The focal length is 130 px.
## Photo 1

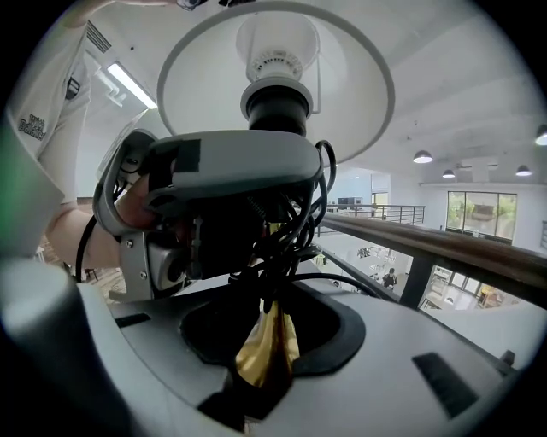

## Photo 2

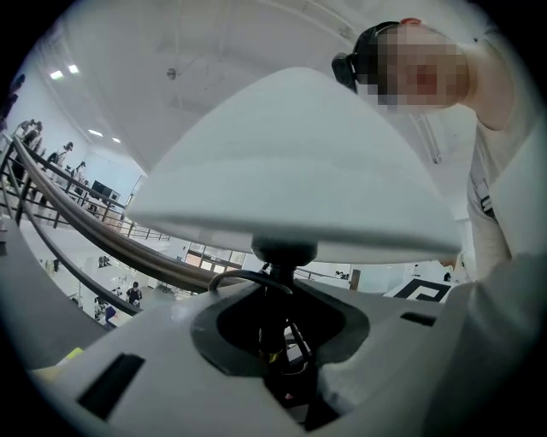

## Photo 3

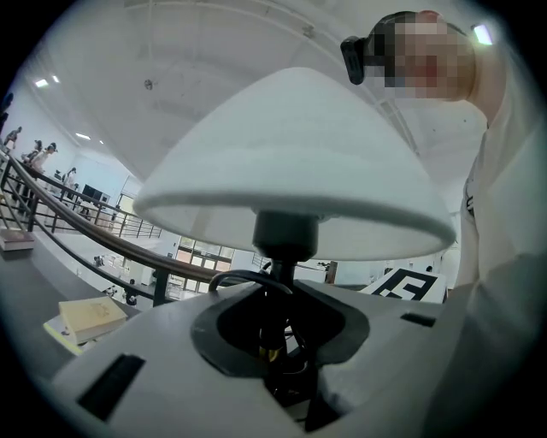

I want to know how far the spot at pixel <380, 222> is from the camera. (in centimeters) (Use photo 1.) 37.1cm
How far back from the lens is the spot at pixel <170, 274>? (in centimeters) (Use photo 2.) 31.3cm
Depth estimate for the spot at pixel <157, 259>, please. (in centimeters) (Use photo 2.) 31.3cm
